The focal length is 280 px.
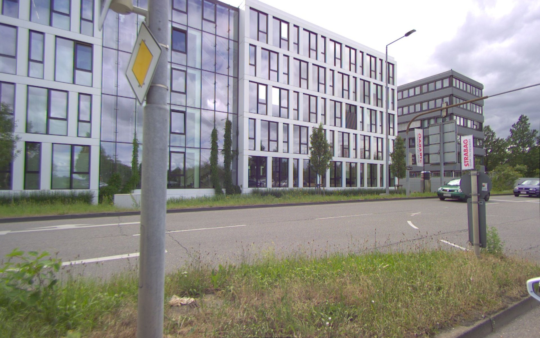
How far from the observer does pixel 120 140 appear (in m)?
21.8

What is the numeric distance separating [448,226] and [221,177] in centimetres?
2099

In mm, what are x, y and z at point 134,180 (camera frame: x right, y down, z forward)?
(-10956, 726, 22023)

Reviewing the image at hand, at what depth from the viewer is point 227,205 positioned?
11756 mm

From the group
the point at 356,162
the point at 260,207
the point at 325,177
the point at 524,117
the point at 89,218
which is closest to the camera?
the point at 89,218

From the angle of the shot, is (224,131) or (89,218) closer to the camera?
(89,218)

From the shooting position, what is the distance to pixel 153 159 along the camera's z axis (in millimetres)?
1919

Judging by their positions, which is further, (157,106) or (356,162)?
(356,162)

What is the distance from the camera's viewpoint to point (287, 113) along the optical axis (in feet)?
96.9

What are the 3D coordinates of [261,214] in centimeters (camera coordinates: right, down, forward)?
(-36, 152, 1006)

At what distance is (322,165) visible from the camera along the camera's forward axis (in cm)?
2372

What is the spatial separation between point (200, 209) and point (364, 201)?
893cm

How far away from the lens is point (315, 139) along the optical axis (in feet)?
80.6

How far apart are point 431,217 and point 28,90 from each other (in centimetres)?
2542

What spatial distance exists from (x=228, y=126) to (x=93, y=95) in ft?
36.0

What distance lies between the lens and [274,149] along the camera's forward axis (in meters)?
28.4

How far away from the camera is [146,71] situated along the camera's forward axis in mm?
1772

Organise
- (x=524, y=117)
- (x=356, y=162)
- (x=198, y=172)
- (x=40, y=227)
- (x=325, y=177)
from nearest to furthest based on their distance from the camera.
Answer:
(x=40, y=227), (x=198, y=172), (x=325, y=177), (x=356, y=162), (x=524, y=117)

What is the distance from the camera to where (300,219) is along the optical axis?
9.29 metres

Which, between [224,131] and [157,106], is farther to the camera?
[224,131]

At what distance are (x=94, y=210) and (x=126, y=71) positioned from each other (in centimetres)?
913

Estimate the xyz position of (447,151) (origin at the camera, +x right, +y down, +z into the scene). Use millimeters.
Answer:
(14220, -1549, 22496)

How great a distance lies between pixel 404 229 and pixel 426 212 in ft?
15.5
